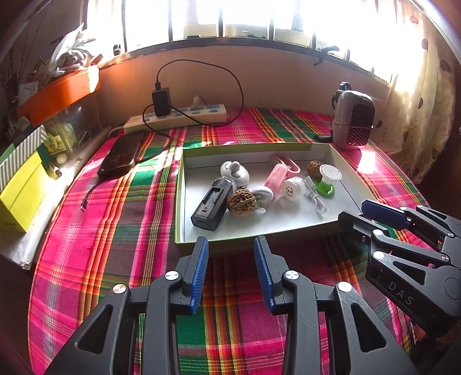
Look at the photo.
Is the dark phone seen at 120,159 the wrong answer to 'which is more to the left in this image, the dark phone seen at 120,159 or the walnut seen at 241,202?' no
To wedge a folded napkin into the gap between the walnut seen at 241,202 and the dark phone seen at 120,159, which side of the dark phone seen at 120,159 should it go against, from the camera's view: right or left? right
